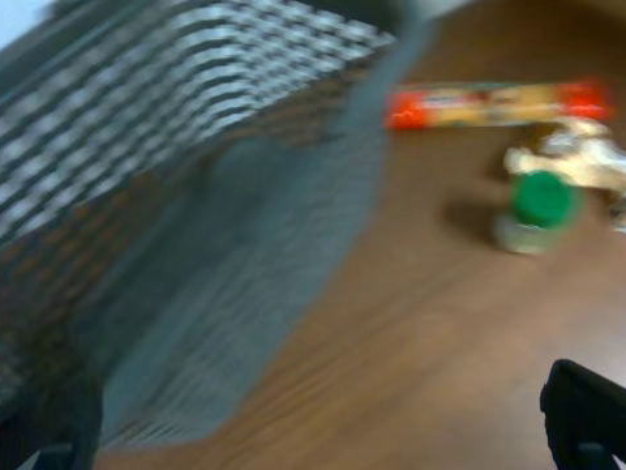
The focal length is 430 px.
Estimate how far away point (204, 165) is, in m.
0.581
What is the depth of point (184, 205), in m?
0.550
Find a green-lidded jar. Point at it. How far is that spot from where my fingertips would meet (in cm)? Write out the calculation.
Where the fingertips would meet: pixel (334, 386), depth ~ 9.5 cm
Green-lidded jar: pixel (539, 214), depth ~ 44.5 cm
Ahead = object depth - fingertip depth = 44.5 - 9.5 = 35.0 cm
Right of the fingertips ~ 21.2 cm
Down from the fingertips ~ -5.7 cm
Straight-line distance = sqrt(ahead**2 + right**2 + down**2) = sqrt(35.0**2 + 21.2**2 + (-5.7)**2) = 41.3 cm
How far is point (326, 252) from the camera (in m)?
0.421
